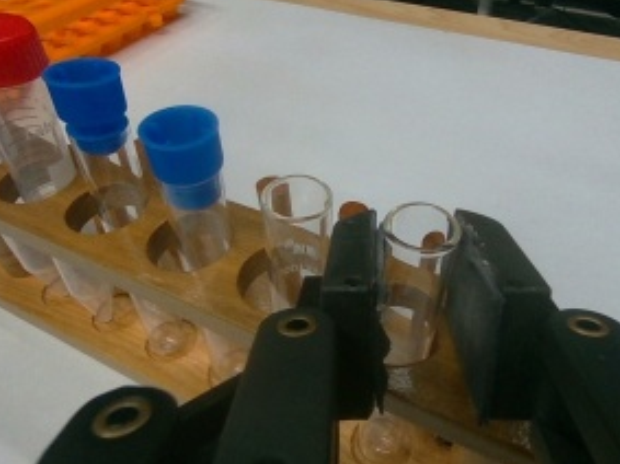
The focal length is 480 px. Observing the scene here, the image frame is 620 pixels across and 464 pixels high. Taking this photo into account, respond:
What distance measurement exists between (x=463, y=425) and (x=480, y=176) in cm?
21.1

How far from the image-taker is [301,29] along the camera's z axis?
0.425 metres

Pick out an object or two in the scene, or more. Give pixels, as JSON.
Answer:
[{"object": "uncapped glass tube", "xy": [415, 279]}]

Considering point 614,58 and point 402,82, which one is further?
point 614,58

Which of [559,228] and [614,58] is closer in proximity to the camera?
[559,228]

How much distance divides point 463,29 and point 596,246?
30.5 cm

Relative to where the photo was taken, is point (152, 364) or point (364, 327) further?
point (152, 364)

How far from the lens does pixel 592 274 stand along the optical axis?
0.695 ft

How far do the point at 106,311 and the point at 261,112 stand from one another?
189 mm

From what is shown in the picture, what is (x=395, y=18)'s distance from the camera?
0.477 meters

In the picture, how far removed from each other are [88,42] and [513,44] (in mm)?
340

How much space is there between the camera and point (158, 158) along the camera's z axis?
0.271 feet

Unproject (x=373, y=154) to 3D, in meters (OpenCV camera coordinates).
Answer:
(0.040, -0.048, 0.291)

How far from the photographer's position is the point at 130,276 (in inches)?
4.86

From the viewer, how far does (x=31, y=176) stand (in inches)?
5.63

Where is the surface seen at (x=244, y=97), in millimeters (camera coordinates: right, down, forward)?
(-46, -97, 350)

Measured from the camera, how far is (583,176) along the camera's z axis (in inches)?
10.21

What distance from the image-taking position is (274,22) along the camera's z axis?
1.438 feet
